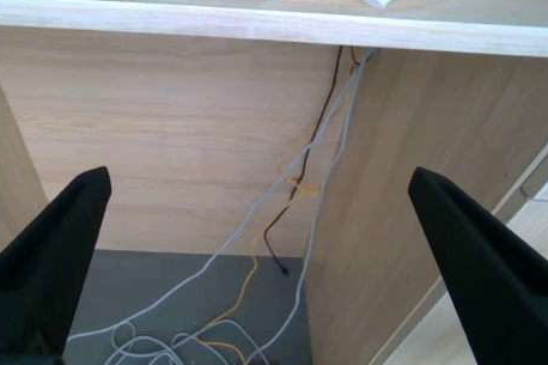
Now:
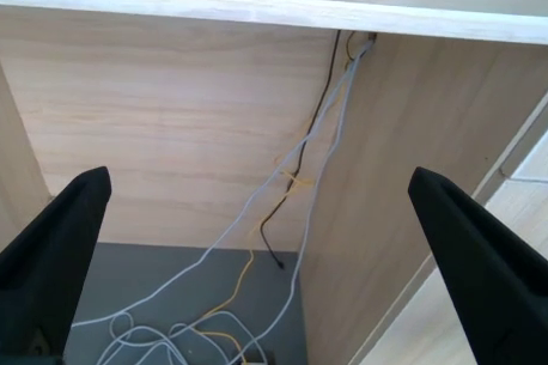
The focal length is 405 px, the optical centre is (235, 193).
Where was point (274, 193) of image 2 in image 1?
[278, 199]
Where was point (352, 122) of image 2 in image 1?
[358, 128]
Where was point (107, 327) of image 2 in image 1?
[108, 337]
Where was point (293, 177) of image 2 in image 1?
[297, 184]
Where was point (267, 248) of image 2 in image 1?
[271, 254]
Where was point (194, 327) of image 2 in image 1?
[197, 336]
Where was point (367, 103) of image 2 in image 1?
[374, 109]
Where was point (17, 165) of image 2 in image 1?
[14, 174]
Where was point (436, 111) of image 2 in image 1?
[448, 121]
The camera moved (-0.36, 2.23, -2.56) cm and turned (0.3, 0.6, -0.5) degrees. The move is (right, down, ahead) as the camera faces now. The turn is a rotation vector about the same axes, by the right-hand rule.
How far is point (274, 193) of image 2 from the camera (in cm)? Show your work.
In image 1: (278, 199)
Lens distortion: small
Without the rotation = (278, 199) rotated by (-0.3, -0.6, 0.5) degrees = (274, 201)
Shift in y = 201 - 193 = 8 px, too small to triangulate
Estimated depth ≈ 111.1 cm
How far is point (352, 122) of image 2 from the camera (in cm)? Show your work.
In image 1: (358, 128)
Lens distortion: small
Without the rotation = (358, 128) rotated by (-0.3, -0.6, 0.5) degrees = (354, 131)
Shift in y = 131 - 122 = 9 px, too small to triangulate
Estimated depth ≈ 84.1 cm
